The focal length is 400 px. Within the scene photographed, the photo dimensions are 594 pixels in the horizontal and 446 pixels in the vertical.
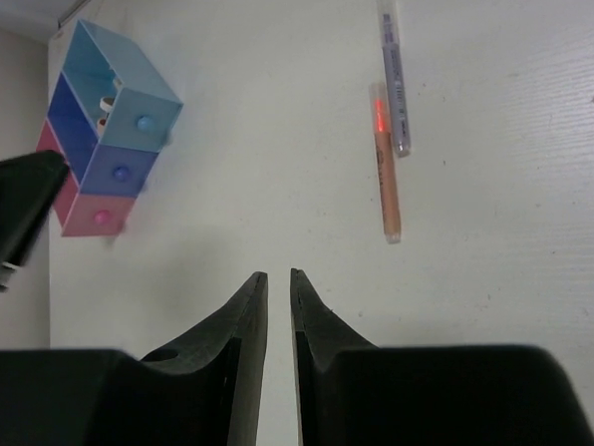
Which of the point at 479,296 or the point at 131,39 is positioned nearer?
the point at 479,296

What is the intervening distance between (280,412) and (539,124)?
0.998 feet

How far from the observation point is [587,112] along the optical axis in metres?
0.218

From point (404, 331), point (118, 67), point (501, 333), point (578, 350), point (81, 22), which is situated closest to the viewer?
point (578, 350)

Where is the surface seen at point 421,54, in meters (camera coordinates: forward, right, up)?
(0.280, 0.088, 0.119)

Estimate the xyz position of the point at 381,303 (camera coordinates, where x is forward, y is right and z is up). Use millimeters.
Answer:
(294, 63, -60)

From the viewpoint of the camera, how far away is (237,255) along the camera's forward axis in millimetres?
394

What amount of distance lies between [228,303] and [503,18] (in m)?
0.252

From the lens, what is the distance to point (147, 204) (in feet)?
1.658

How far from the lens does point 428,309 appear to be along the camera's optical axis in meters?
0.272

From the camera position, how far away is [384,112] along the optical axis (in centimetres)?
29.1

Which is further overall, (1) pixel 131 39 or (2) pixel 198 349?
(1) pixel 131 39

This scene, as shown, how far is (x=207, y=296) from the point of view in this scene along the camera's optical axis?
1.387 ft

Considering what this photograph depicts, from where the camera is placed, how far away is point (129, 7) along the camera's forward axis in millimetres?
549

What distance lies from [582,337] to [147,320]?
45.4 cm

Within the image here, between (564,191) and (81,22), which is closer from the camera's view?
(564,191)

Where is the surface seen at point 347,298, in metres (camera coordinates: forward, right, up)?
(0.313, 0.040, -0.060)

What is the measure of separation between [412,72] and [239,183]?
191mm

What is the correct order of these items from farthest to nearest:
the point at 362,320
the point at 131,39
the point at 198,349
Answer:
the point at 131,39 → the point at 362,320 → the point at 198,349

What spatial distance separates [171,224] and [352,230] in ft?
0.817

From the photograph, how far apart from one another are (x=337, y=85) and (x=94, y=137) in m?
0.403

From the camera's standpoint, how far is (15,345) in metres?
0.713

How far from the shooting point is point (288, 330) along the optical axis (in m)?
0.350
